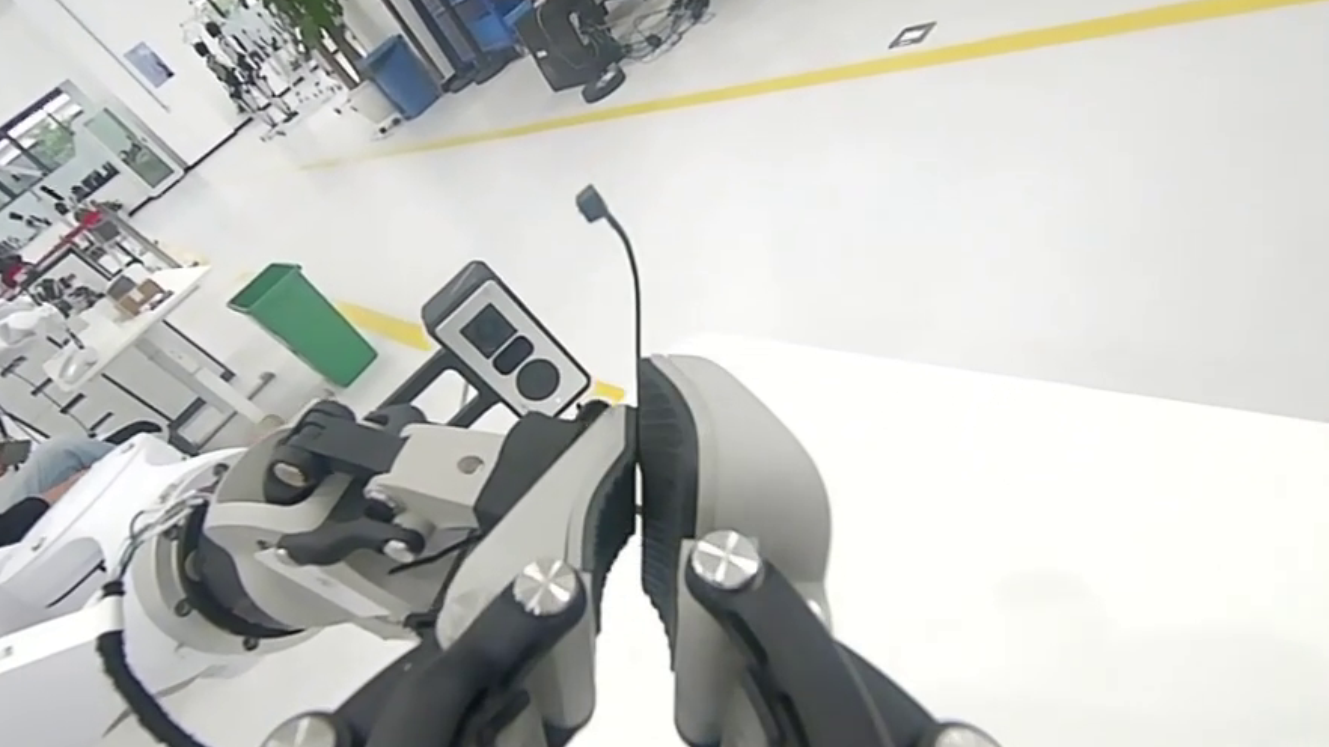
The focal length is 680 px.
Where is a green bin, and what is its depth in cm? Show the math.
Pixel: (278, 298)
Opposite edges: (256, 278), (356, 378)
Apparent span = √((356 - 256)² + (378 - 278)²) = 141 px
Actual span ≈ 48.9 cm
Depth = focal length · actual span / apparent span = 680 · 48.9 / 141 = 235.8 cm
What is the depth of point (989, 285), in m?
1.407
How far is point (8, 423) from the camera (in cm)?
230.1
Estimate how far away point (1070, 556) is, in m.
0.351
